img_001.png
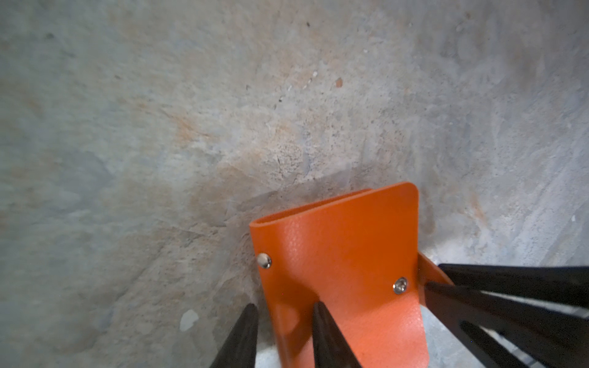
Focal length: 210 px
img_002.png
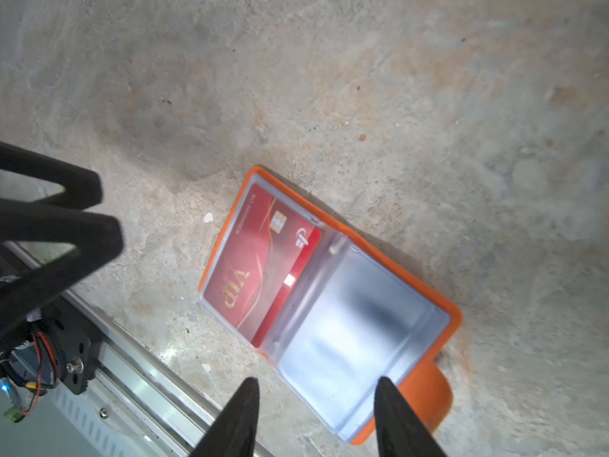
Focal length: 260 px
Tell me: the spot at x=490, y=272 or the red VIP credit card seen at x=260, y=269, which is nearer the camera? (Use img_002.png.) the spot at x=490, y=272
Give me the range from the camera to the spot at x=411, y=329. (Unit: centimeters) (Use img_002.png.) 13.0 centimeters
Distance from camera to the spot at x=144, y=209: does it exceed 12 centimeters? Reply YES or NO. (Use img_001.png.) NO
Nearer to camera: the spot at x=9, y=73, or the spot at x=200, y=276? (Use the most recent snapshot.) the spot at x=200, y=276
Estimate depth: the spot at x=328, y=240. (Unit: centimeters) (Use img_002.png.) 14.6 centimeters
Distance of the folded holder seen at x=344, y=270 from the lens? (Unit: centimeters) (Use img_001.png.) 9.0 centimeters
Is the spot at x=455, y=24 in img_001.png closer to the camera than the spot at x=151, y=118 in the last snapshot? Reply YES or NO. YES
